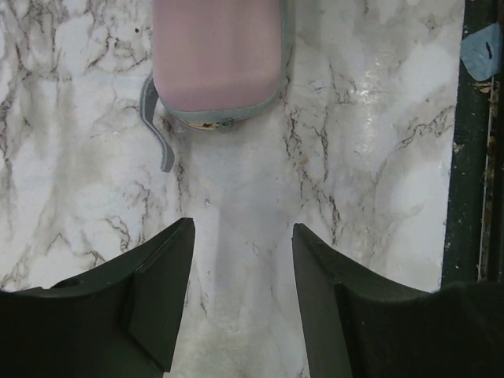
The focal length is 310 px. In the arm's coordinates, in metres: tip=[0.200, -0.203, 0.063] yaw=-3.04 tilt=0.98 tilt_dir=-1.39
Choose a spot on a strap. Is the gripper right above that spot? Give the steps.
Strap: at (150, 96)
Going straight down, the gripper lands at: (253, 229)
Gap right in the picture ≈ -0.065 m
Gap up in the picture ≈ 0.084 m
Picture right, in the arm's axes = (cos(yaw), sin(yaw)) = (cos(-3.04), sin(-3.04)) = (-0.995, -0.101)
Picture up, in the arm's axes = (-sin(yaw), cos(yaw)) = (0.101, -0.995)
Move = gap right × picture right + gap up × picture up = -0.065 × (-0.995, -0.101) + 0.084 × (0.101, -0.995) = (0.073, -0.077) m
New position = tip + move = (0.200, -0.203) + (0.073, -0.077) = (0.273, -0.280) m
Distance to move = √(0.073² + (-0.077)²) = 0.106 m
Lined up (within 0.02 m)? 0.106 ≥ 0.02, so no
